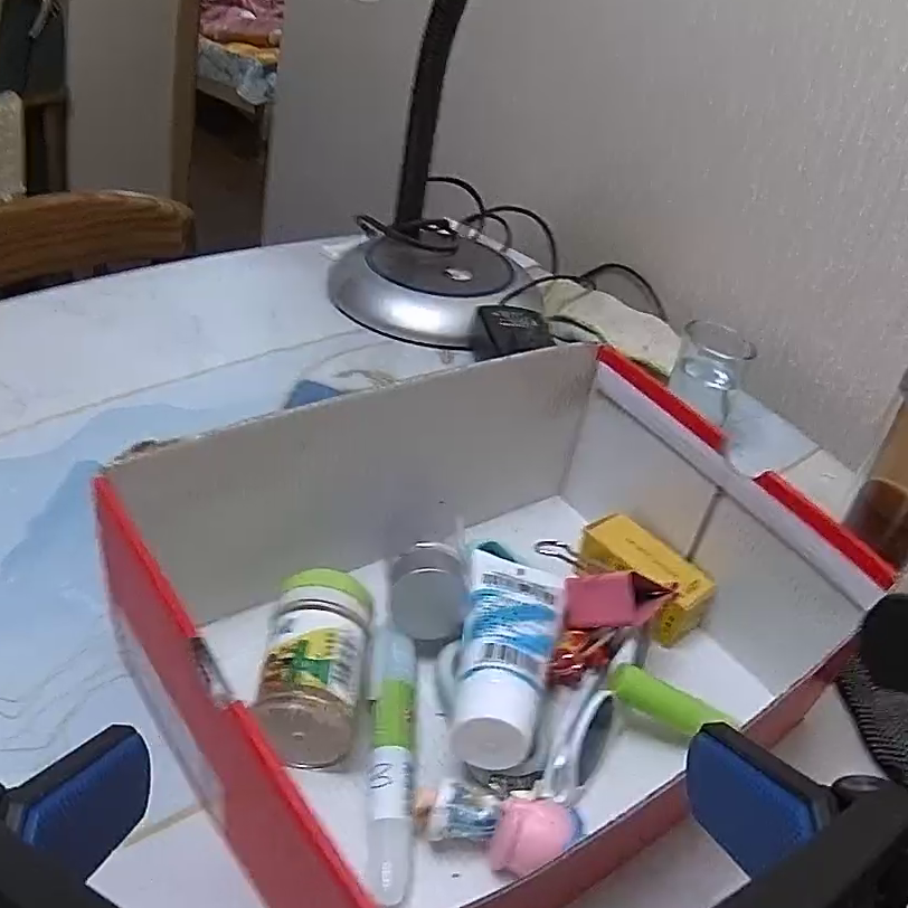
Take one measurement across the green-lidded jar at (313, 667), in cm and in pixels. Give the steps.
Physical size ~ 4.2 cm
Endpoints: (263, 660), (363, 675)
Apparent size = sqrt((363 - 263)**2 + (675 - 660)**2) = 101 px
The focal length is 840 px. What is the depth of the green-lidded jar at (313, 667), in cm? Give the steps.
Depth = focal length * physical size / apparent size = 840 * 4.2 / 101 = 34.9 cm
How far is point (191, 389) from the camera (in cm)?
54.7
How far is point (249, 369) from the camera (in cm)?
57.7
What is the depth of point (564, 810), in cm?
31.6
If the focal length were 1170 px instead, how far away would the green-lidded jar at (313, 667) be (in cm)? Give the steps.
Depth = focal length * physical size / apparent size = 1170 * 4.2 / 101 = 48.7 cm
